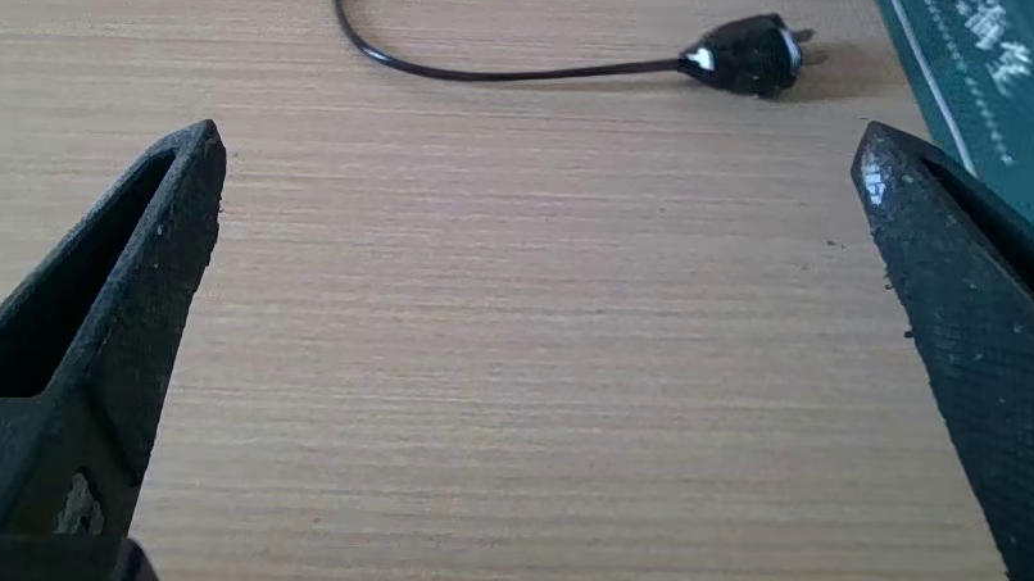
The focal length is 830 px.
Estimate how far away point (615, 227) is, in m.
0.31
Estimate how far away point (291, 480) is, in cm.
24.4
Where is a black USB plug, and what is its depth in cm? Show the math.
Pixel: (743, 59)
Edge pixels: (705, 37), (800, 69)
Size in the image = √((800 - 705)² + (69 - 37)²) = 100 px
Physical size ≈ 4.2 cm
Distance from the camera = focal length · physical size / size in the image = 830 · 4.2 / 100 = 34.9 cm
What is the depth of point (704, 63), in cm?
33.5
